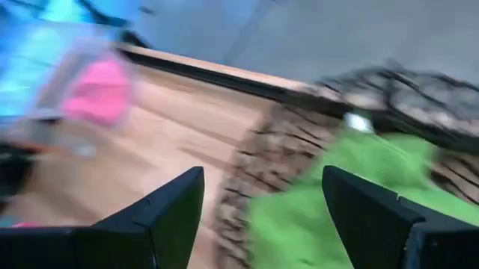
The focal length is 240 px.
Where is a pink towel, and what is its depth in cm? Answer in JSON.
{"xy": [95, 104], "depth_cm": 48.5}
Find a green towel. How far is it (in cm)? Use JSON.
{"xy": [296, 243], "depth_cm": 21.5}
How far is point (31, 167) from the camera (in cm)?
59.4
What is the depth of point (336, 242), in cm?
20.2
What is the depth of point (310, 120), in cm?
37.0
